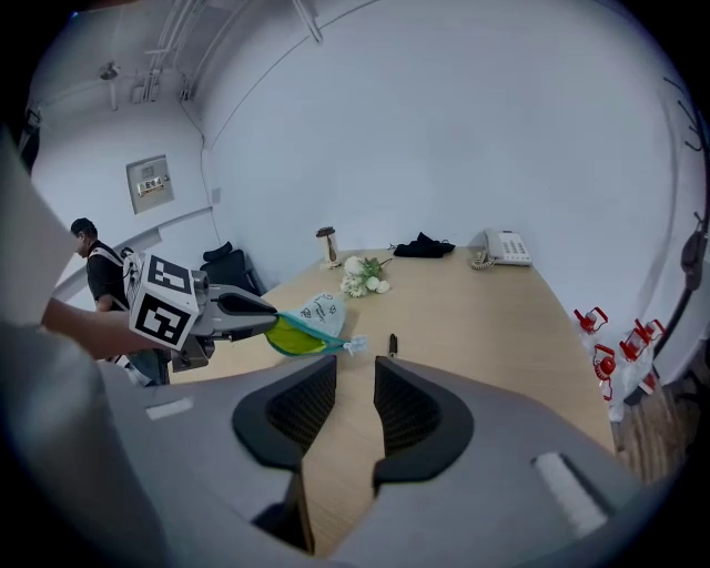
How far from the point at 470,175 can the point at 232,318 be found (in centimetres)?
86.5

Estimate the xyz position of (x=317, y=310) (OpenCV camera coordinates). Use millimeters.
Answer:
(-75, 69, 343)

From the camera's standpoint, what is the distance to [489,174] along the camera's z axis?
499 millimetres

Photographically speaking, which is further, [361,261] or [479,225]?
[479,225]

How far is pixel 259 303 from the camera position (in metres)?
0.249

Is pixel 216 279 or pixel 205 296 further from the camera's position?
pixel 216 279

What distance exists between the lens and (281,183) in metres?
1.047

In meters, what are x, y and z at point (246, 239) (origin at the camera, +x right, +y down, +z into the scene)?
(-1.151, -0.411, 1.608)

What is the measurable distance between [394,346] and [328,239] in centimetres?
54.0

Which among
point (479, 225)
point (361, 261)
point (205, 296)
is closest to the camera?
point (205, 296)

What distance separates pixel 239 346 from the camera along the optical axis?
399 millimetres

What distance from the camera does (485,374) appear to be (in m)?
0.209

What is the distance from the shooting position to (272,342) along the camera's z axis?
26.6 cm

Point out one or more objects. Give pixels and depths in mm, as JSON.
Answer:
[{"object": "pouch", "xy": [302, 331], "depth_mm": 263}, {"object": "desk phone", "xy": [505, 246], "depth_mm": 479}, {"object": "black pen", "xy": [392, 344], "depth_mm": 316}]

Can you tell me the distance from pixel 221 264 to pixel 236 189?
83.0 cm

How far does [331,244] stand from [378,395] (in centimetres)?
67.5

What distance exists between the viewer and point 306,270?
869mm

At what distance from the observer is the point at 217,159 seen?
130.6 cm
